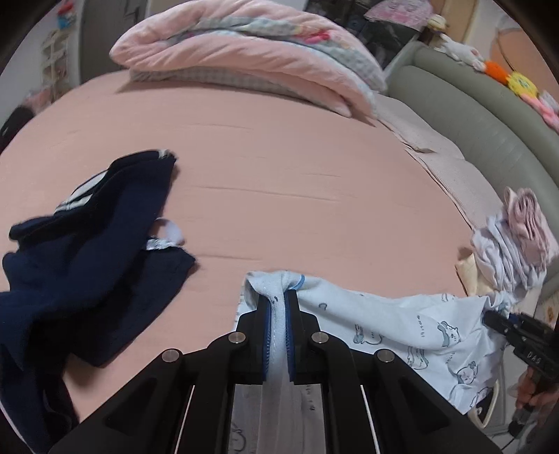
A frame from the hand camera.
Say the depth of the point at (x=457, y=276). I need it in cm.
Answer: Looks like 29.1 cm.
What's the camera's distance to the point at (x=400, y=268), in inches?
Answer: 10.6 in from the camera.
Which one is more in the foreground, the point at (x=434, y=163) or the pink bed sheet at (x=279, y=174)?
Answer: That's the pink bed sheet at (x=279, y=174).
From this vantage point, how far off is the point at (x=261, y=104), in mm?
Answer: 517 mm.
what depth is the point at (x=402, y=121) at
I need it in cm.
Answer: That's 71.0 cm.
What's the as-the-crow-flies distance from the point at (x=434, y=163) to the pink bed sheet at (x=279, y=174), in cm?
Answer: Roughly 60.8 cm in a straight line.
